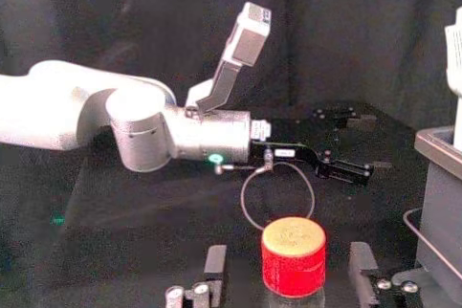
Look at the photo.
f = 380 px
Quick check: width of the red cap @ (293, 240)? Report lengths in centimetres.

Roughly 2.7 cm.

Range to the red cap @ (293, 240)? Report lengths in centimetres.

Roughly 16.6 cm.

